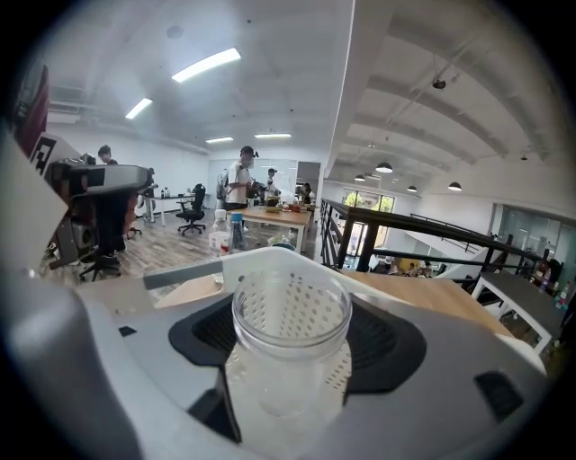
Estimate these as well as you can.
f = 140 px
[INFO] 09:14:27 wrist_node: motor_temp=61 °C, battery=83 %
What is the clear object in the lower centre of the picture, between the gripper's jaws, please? A clear plastic jar
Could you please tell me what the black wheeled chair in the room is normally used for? Sitting on
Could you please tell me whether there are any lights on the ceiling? Yes, there are lights on the ceiling.
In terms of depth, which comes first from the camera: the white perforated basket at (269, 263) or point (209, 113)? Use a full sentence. Of the white perforated basket at (269, 263) and point (209, 113), the lower depth value goes to the white perforated basket at (269, 263).
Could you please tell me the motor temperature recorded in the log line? 61 °C
